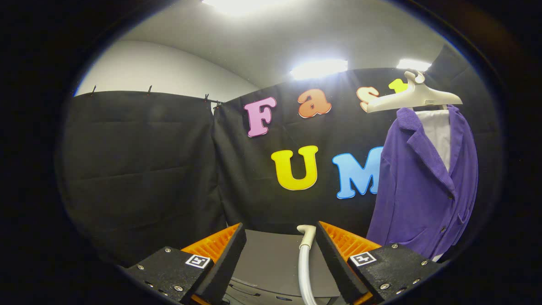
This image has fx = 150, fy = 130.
Tell me the distance from the camera to the point at (380, 128). In inches, please. Digits only.
Answer: 28.1
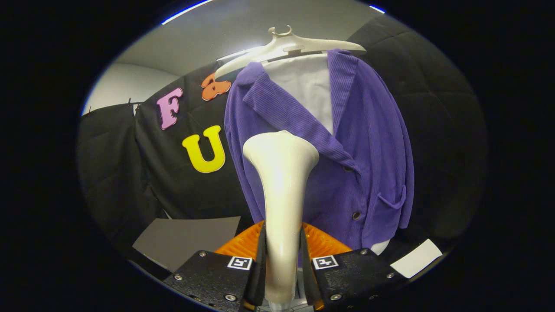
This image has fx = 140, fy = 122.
Tell me the distance from the camera to the point at (385, 190). In inches, please. Digits only.
Answer: 9.0
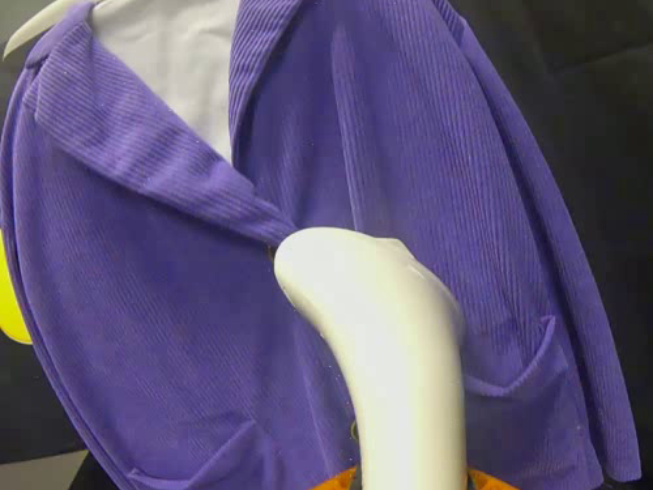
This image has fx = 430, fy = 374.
Tell me the distance from the camera to the point at (85, 416). In inches, please. Digits only.
Answer: 9.3
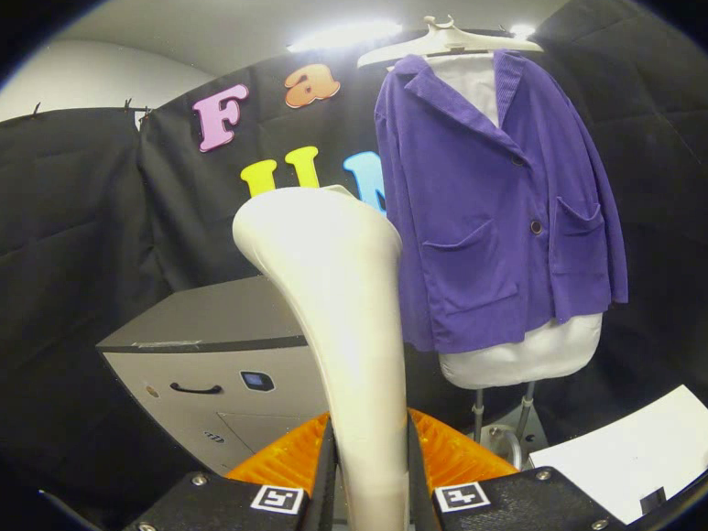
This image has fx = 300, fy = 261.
Tell me the distance from the camera to the point at (390, 391). In inches, please. Digits only.
Answer: 4.4
